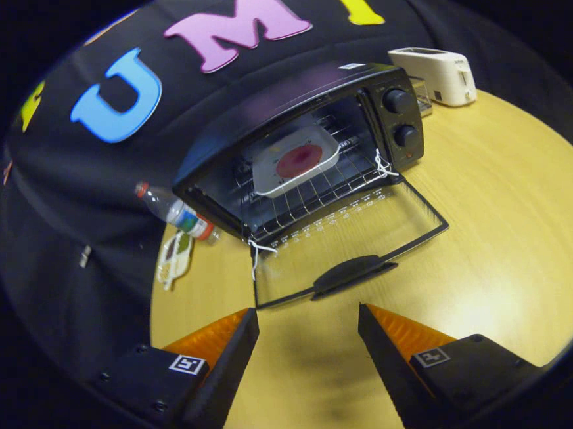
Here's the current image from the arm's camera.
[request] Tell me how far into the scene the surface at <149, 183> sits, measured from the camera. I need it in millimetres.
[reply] 668 millimetres
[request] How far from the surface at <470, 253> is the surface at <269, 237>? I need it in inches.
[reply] 12.2 inches
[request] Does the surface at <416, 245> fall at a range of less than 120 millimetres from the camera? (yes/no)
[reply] No
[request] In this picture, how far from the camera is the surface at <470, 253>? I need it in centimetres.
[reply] 19.1 centimetres
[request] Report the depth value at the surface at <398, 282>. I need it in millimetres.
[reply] 229 millimetres
